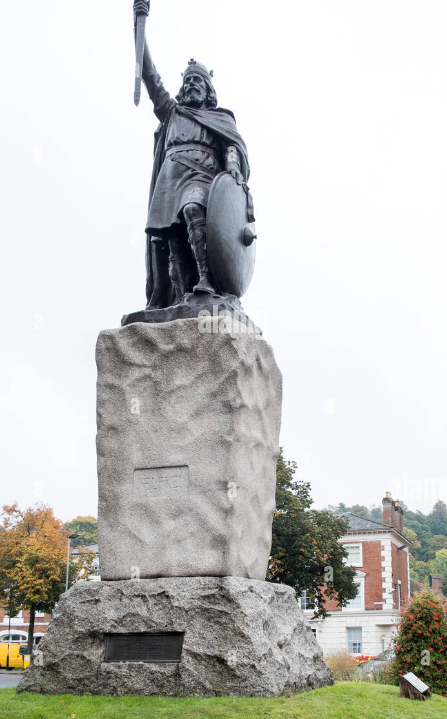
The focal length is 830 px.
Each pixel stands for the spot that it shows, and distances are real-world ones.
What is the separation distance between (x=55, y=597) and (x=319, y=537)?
13837 millimetres

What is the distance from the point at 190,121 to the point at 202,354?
131 inches

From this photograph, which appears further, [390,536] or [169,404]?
[390,536]

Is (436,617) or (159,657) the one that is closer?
(159,657)

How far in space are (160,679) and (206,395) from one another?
2758 millimetres

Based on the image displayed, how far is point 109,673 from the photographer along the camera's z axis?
25.9ft

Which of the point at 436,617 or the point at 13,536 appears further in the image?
the point at 13,536

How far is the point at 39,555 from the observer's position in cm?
3717

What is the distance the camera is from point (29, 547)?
37.6m

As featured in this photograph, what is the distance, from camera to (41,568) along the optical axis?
123ft

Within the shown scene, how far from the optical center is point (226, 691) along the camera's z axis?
24.1 ft

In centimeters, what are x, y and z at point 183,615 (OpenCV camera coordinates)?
(-38, 240, 780)

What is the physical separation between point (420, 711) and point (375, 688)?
1623 millimetres

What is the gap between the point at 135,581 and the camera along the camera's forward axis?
826 cm

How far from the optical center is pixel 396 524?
5297 centimetres

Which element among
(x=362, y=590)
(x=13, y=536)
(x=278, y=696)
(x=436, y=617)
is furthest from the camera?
(x=362, y=590)

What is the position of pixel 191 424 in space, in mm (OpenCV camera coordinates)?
(-327, 667, 8580)

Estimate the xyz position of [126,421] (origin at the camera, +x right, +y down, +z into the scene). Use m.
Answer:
(-1.05, 0.66, 8.90)

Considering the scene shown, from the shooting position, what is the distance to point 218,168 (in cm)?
1026

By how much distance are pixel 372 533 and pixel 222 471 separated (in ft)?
134

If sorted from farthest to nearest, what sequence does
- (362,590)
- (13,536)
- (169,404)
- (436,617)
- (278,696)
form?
(362,590) → (13,536) → (436,617) → (169,404) → (278,696)

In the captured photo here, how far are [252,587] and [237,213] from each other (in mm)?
4309

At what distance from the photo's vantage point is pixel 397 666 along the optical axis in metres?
12.0
